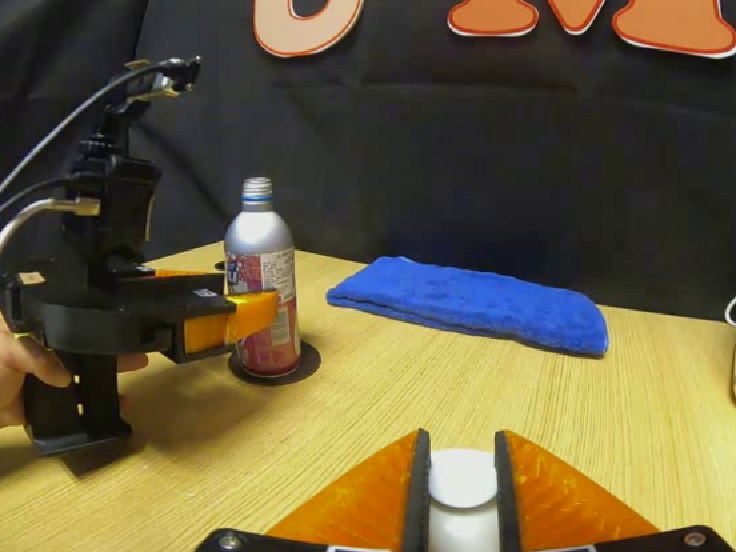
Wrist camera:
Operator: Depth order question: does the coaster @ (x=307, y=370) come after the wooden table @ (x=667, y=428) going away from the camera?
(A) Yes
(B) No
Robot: A
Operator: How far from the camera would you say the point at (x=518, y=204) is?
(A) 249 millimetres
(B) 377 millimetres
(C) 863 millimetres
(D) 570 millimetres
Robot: D
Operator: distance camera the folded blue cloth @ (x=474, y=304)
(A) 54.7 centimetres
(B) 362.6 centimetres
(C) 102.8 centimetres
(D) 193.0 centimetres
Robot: A
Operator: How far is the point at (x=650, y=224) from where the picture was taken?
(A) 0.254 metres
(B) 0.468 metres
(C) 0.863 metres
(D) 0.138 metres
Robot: B
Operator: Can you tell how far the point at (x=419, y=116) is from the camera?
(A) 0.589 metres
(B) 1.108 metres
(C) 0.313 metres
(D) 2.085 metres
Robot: A
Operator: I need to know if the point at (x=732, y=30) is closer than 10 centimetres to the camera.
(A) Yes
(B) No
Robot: B
